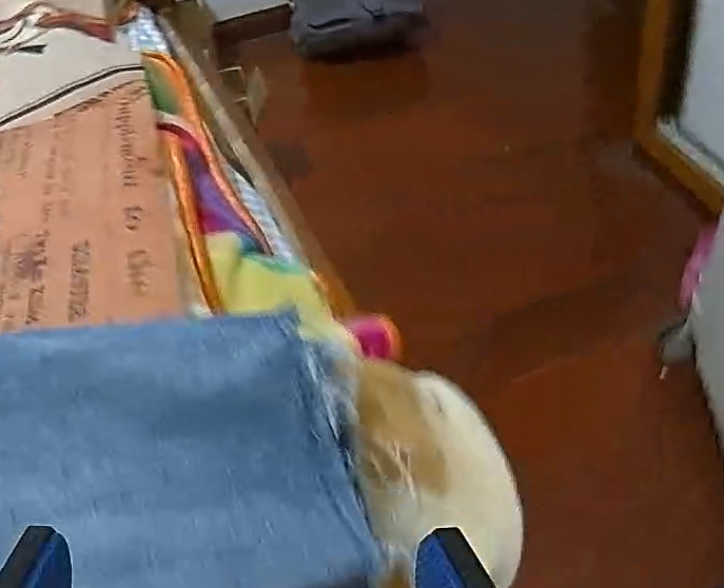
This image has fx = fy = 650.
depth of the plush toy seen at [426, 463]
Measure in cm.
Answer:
26.5 centimetres or so.
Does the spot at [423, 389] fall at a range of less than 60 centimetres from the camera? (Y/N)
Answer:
Y.
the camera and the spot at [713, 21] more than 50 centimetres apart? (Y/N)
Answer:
Y.
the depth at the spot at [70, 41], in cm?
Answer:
The camera is 50.5 centimetres from the spot at [70, 41].
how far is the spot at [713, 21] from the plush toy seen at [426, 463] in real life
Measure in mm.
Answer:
Around 1034 millimetres.
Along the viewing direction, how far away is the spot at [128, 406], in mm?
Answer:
That's 214 millimetres.
